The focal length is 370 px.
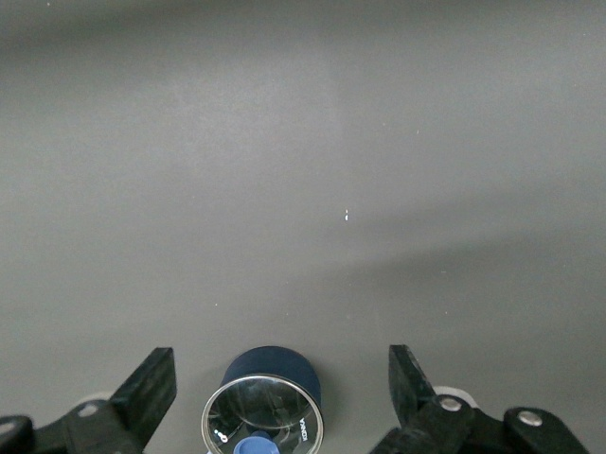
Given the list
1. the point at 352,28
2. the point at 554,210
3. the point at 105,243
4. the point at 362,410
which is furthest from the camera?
the point at 362,410

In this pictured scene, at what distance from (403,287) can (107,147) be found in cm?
47.5

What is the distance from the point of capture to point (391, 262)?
0.54 meters

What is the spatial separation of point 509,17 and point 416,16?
11.8cm

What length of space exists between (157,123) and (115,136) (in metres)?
0.06

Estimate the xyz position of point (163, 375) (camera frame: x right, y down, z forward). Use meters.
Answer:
(-0.054, 0.055, 0.139)

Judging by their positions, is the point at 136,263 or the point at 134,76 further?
the point at 136,263

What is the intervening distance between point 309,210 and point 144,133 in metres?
0.26

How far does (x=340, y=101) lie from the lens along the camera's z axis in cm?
49.2

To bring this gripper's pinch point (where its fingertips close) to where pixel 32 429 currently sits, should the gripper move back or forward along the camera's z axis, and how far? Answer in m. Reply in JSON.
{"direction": "back", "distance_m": 0.063}

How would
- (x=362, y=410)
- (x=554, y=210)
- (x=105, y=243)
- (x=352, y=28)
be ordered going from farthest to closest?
(x=362, y=410) > (x=105, y=243) > (x=554, y=210) > (x=352, y=28)

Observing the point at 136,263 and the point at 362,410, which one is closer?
the point at 136,263

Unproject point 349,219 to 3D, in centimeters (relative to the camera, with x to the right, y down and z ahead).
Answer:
(6.3, -1.6, 52.8)

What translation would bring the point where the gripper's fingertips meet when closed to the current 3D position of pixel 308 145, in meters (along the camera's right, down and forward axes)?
(0.013, -0.181, 0.342)

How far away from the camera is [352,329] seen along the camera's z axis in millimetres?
567

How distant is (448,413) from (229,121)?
473 mm

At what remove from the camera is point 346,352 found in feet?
1.89

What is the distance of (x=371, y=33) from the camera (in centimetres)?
47.1

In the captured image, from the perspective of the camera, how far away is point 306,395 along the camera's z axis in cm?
49.4

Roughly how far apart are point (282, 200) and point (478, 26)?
1.113 feet

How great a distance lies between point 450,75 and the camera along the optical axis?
0.48 metres

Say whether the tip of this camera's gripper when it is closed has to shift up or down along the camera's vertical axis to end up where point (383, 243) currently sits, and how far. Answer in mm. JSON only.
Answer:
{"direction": "up", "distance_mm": 44}

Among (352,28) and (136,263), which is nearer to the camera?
(352,28)

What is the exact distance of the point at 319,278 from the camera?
550 mm

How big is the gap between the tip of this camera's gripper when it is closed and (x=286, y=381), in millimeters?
356

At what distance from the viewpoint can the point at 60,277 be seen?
56.7 centimetres

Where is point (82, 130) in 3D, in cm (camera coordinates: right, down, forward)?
(-31.6, -14.3, 51.4)
